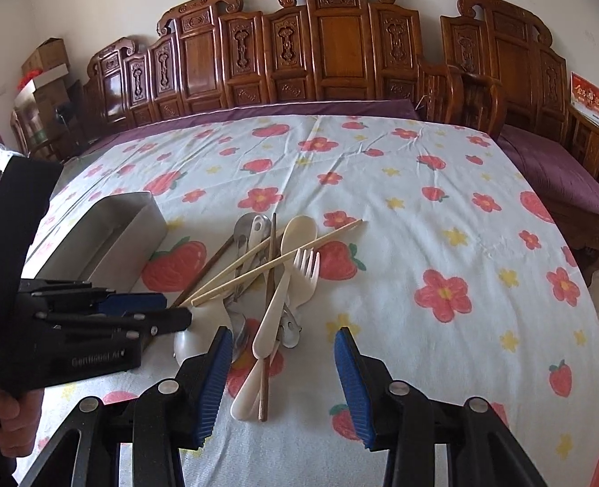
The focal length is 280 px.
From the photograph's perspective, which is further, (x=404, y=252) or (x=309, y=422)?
(x=404, y=252)

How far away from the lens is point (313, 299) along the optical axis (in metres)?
0.228

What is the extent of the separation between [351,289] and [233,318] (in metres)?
0.102

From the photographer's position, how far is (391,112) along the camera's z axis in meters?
0.903

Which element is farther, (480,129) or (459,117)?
(480,129)

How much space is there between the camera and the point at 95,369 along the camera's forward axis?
0.088 m

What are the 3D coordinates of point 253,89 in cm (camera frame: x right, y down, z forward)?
(-20.4, -73.9, 116.0)

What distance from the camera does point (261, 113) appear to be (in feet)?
3.399

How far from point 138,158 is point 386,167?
55.2cm

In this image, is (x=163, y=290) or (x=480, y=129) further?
(x=480, y=129)

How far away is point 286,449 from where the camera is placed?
14.1 centimetres

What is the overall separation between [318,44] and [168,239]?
44.64 inches

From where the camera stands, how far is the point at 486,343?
0.176 meters

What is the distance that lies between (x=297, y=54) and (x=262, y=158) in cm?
92.9

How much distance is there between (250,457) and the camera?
0.138m

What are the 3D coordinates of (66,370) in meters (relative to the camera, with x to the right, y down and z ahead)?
(-0.099, 0.052, 0.076)

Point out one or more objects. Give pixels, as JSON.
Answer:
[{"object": "tray", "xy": [115, 233]}]

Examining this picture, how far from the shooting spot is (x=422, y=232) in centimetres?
27.7
